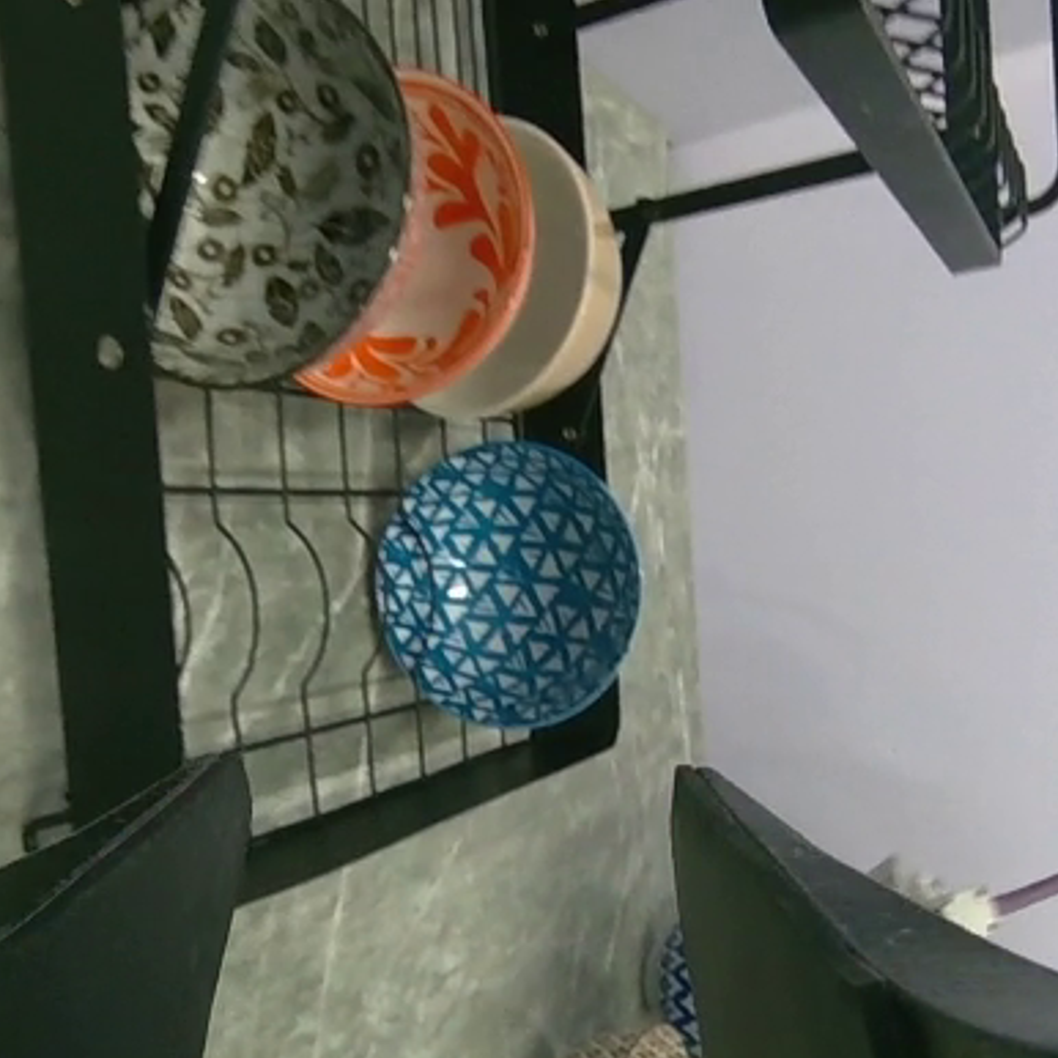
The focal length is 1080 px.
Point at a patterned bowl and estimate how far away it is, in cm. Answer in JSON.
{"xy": [464, 278], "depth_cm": 40.7}
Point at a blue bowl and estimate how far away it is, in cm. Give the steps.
Location: (508, 555)
Endpoints: (508, 442), (508, 727)
Apparent size = 727 − 442 = 285 px
Physical size ≈ 11.7 cm
Depth = focal length × physical size ÷ apparent size = 1080 × 11.7 ÷ 285 = 44.3 cm
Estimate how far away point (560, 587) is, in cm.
44.6
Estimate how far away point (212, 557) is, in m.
0.392
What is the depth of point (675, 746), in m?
0.774
